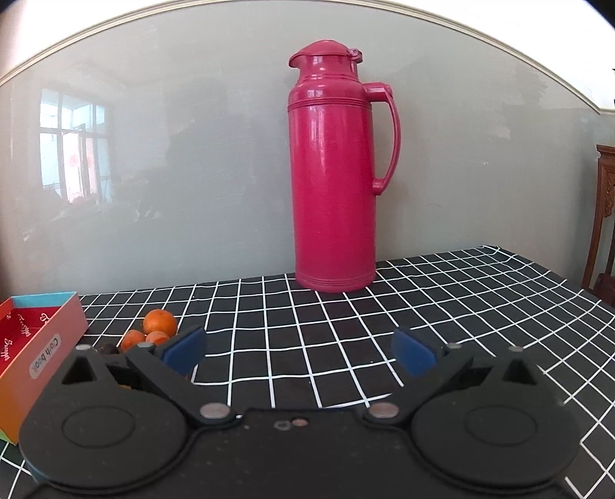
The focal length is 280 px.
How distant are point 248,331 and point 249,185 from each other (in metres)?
0.26

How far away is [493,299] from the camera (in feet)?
1.17

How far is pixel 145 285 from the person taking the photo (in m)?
0.50

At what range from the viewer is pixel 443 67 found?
0.46 m

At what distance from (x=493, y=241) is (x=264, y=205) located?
0.56 meters

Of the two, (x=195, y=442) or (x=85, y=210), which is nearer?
(x=195, y=442)

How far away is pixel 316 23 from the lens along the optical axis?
39.9cm

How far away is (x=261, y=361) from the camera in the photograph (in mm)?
285

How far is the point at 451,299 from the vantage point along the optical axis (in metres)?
0.38

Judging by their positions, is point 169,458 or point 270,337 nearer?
point 169,458

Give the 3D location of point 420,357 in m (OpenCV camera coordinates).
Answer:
(0.045, 0.036, 0.097)

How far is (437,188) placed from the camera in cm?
53.9

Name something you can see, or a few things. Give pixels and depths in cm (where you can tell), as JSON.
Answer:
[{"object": "oranges", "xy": [160, 321], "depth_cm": 29.8}, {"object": "tall pink thermos", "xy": [333, 173], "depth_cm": 38.5}, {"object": "carved wooden chair", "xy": [605, 223]}, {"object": "box", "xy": [42, 338]}]

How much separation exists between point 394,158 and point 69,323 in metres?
0.51

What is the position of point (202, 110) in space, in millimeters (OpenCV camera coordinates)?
(-171, -262, 427)

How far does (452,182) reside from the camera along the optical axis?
540 mm

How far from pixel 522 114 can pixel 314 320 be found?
76.0 centimetres

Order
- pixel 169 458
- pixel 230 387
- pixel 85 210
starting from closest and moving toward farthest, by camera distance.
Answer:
pixel 169 458 → pixel 230 387 → pixel 85 210
